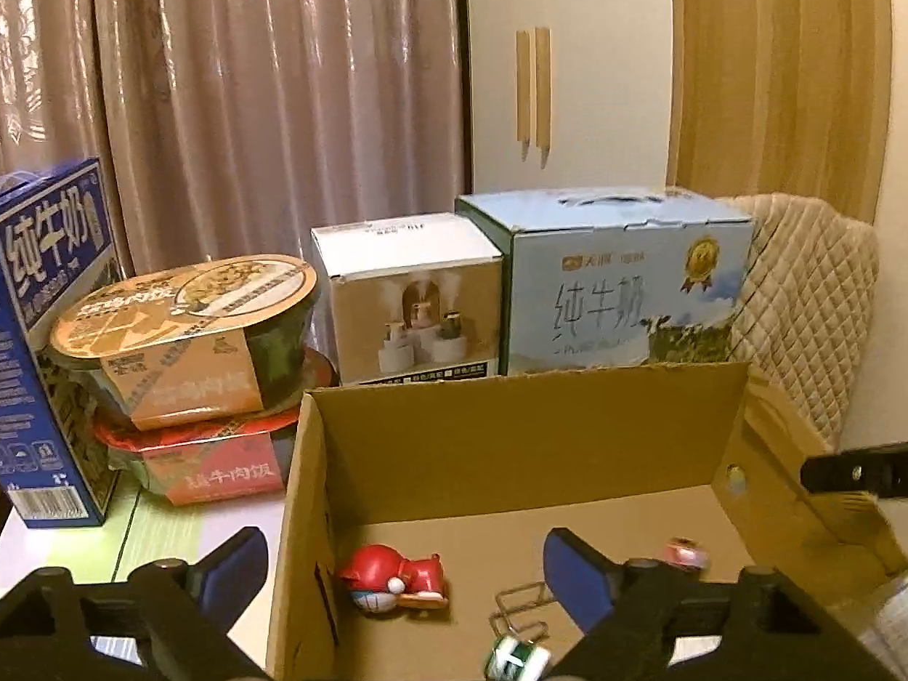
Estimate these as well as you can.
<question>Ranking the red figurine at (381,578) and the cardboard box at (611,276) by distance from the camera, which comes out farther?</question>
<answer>the cardboard box</answer>
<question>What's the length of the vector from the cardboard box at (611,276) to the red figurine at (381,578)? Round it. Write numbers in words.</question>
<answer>thirty centimetres</answer>
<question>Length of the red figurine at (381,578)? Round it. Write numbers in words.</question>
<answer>six centimetres</answer>
